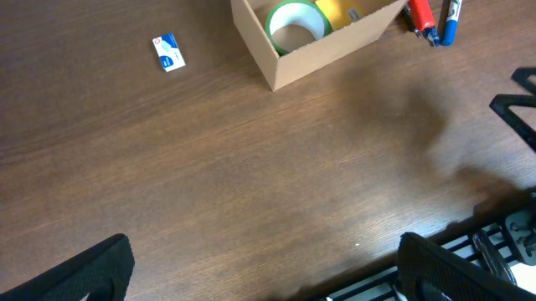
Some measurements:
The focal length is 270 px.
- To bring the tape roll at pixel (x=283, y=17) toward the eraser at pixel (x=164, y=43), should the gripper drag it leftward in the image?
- Yes.
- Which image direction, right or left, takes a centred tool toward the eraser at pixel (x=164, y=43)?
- Left.
